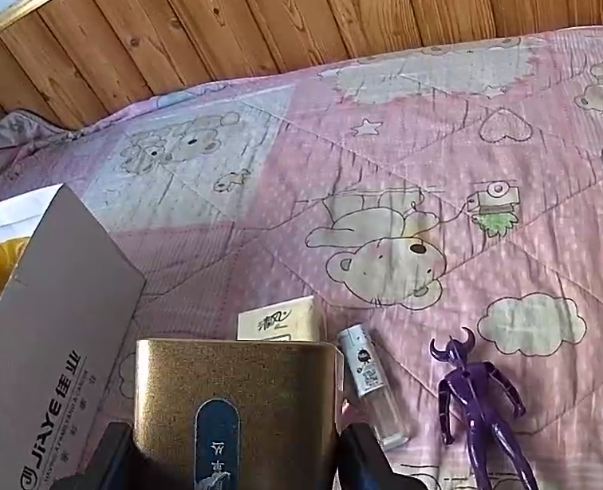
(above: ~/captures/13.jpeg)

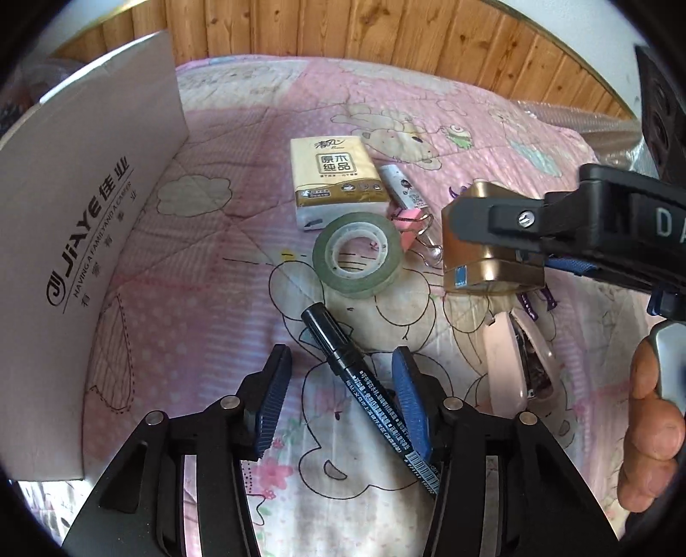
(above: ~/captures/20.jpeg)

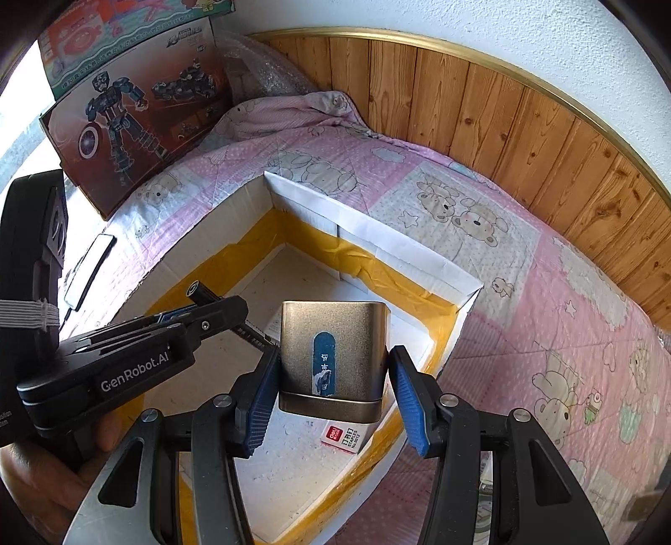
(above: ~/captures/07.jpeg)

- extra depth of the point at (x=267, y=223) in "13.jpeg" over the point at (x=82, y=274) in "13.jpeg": 7.4 cm.
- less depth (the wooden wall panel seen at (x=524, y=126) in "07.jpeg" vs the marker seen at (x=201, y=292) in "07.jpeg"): The marker.
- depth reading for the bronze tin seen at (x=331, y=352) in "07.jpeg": 10.1 cm.
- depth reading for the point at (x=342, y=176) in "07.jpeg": 40.1 cm.
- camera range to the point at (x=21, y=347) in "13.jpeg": 26.8 cm.
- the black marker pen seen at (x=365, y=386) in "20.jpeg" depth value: 11.0 cm.
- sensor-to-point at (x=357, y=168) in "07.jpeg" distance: 41.1 cm.
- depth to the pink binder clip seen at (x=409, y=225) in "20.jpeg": 15.2 cm.
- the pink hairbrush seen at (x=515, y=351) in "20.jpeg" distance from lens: 10.9 cm.
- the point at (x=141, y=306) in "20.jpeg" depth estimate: 12.4 cm.
